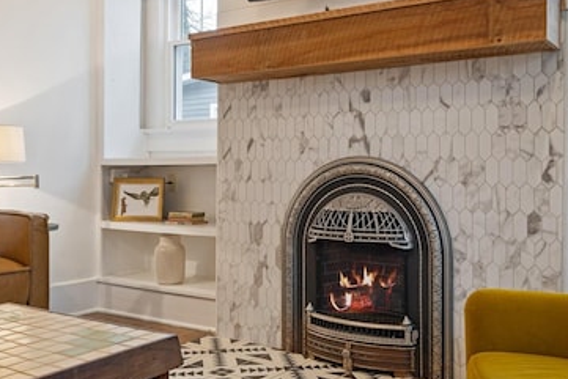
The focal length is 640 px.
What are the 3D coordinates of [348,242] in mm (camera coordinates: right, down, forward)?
(285, 234, 2843)

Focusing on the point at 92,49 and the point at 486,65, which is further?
the point at 92,49

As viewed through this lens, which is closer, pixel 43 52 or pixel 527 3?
pixel 527 3

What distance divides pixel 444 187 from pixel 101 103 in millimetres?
2383

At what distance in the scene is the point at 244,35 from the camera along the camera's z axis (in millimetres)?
2897

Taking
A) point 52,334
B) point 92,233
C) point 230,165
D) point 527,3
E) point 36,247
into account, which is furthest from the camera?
point 92,233

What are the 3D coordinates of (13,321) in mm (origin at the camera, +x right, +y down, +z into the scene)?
(-712, 347, 1718)

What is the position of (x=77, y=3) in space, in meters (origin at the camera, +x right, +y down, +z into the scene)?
(-1.28, -1.15, 3.98)

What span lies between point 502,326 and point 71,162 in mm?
3011

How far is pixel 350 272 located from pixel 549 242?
853 mm

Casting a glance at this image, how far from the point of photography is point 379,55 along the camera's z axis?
252 cm

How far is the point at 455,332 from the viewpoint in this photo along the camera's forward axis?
2.59 meters

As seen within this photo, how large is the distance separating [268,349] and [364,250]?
2.28 feet

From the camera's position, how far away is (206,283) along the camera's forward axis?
375 centimetres

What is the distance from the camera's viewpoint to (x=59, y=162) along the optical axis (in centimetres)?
388

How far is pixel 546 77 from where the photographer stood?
7.88 feet

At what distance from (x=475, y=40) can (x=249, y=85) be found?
1244 millimetres

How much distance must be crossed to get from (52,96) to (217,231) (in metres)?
1.41

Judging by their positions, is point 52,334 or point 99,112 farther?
point 99,112

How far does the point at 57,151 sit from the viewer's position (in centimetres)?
387

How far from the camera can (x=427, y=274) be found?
2.62 meters

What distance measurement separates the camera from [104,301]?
4.05m

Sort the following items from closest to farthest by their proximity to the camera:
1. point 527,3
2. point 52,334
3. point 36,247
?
point 52,334 < point 527,3 < point 36,247
